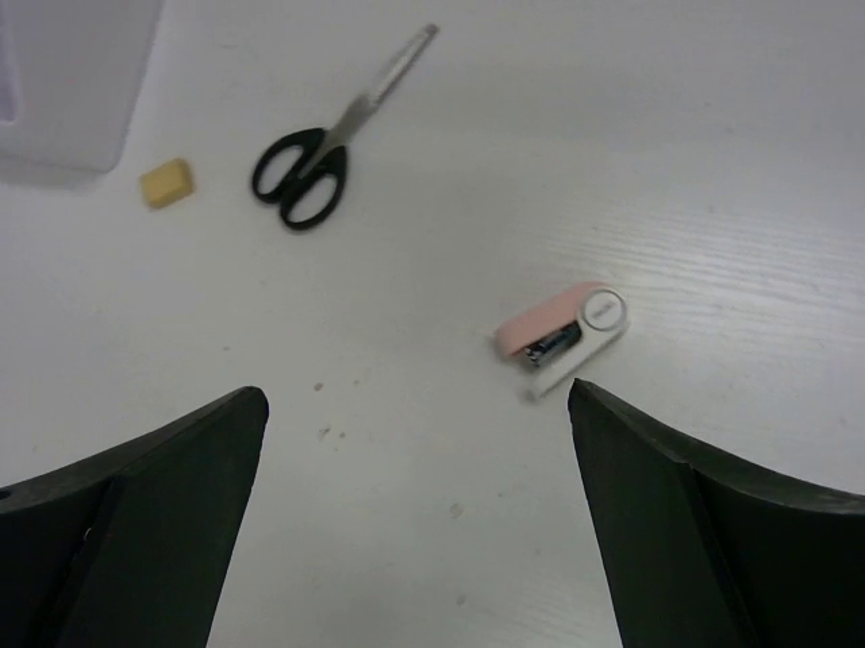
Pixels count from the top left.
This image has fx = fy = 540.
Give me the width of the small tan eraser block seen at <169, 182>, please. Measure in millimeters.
Maybe 24 millimeters.
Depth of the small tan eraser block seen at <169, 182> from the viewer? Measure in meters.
0.358 meters.
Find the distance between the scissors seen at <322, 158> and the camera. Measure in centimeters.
It's roughly 33.6 centimeters from the lens.
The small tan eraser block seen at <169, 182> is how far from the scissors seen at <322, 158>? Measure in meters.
Around 0.111 meters, point to point.
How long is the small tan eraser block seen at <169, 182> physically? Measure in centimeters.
I'd guess 3.6 centimeters.
